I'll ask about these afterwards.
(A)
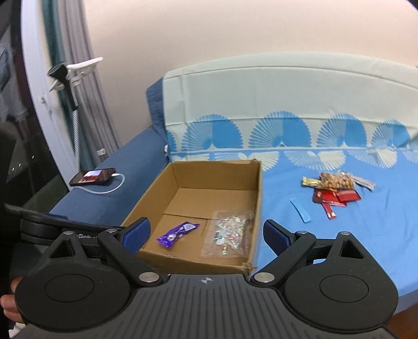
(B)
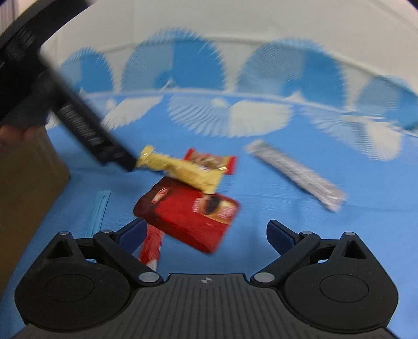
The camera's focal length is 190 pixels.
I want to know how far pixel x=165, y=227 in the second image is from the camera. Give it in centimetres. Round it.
20 cm.

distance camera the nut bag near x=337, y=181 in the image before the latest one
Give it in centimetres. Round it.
51 cm.

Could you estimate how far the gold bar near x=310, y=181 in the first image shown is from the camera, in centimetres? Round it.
56 cm.

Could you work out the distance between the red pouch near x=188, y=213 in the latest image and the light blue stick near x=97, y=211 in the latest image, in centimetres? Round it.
12 cm.

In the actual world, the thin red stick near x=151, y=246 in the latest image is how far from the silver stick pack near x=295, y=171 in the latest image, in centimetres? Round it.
19 cm.

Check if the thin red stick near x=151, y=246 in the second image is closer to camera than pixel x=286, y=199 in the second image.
Yes.

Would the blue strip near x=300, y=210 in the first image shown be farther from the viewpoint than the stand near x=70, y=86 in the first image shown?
No.

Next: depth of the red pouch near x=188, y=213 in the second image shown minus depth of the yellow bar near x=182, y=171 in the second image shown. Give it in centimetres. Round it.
-3 cm.

